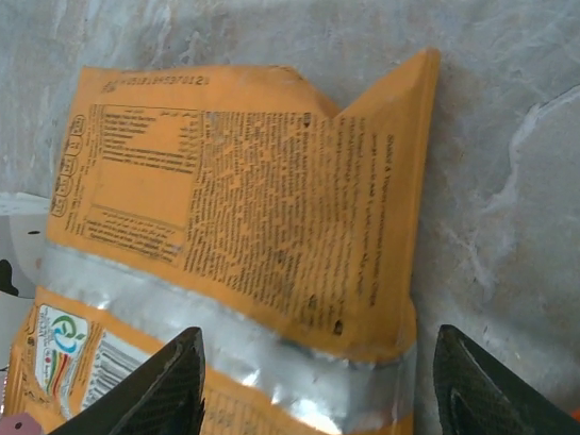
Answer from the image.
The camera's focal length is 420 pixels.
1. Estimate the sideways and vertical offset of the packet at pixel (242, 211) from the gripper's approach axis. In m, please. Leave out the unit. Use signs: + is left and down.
+0.021, -0.021
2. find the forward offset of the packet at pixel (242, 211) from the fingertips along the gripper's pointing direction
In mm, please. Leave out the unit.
26
